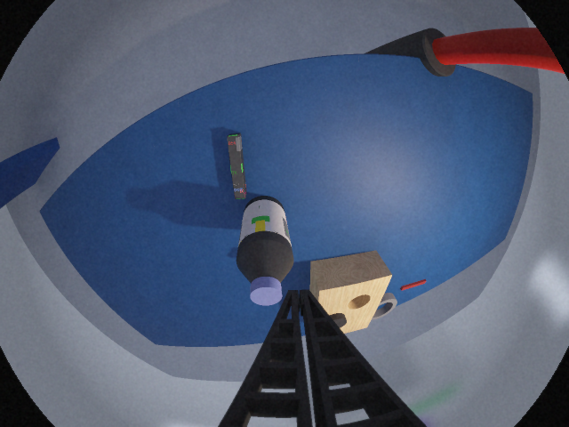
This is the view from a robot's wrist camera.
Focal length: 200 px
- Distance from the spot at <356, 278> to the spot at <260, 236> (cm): 21.1
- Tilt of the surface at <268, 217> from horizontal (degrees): 90
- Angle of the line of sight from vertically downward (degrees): 30
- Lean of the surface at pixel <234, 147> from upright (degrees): 89
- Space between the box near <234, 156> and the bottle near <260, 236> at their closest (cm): 1.4
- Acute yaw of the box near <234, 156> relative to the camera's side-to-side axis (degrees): 88
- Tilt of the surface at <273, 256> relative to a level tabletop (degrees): 58
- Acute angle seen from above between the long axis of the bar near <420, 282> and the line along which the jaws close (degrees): 1
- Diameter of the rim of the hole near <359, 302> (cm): 4.9
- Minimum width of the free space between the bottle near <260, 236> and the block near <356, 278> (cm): 10.4
